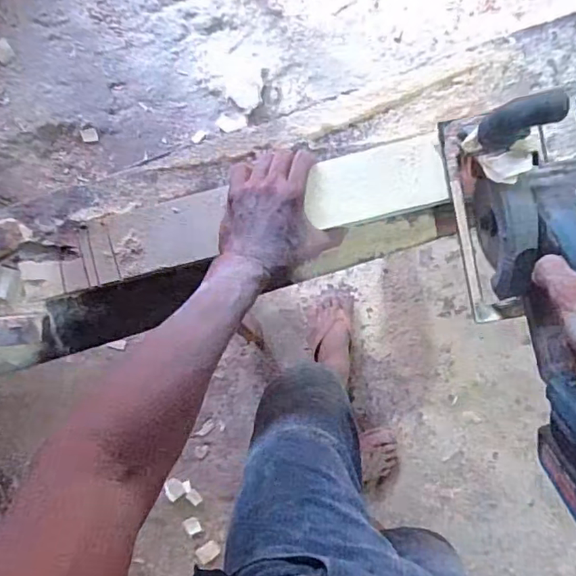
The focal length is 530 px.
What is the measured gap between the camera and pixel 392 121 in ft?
2.179

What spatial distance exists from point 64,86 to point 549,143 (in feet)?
4.037

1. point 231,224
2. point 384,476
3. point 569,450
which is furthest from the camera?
point 384,476

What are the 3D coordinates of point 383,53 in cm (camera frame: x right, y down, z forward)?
(24.1, -59.5, 133.5)

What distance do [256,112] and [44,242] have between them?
0.845 metres

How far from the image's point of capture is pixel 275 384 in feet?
2.691

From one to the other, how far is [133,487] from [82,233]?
381 mm

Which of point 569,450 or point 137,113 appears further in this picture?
point 137,113

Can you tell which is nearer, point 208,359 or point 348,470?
point 208,359

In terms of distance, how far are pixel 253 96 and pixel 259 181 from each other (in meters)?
0.838

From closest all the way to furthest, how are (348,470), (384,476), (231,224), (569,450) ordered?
1. (569,450)
2. (231,224)
3. (348,470)
4. (384,476)

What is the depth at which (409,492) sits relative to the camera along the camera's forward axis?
1.330 m

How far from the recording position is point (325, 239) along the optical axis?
1.972 feet

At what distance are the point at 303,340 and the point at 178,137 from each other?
0.621m

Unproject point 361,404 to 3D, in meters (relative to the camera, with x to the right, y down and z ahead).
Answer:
(0.189, 0.298, 1.341)

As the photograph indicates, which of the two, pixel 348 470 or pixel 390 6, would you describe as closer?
pixel 348 470

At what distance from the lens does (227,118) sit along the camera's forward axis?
135.5 cm

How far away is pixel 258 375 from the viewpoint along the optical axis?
1364 millimetres

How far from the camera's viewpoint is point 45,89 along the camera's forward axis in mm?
1396

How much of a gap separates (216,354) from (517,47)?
0.533 metres

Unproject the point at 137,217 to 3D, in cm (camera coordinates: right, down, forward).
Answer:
(-17.8, -8.3, 62.1)

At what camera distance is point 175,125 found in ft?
4.501

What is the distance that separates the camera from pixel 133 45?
1372mm
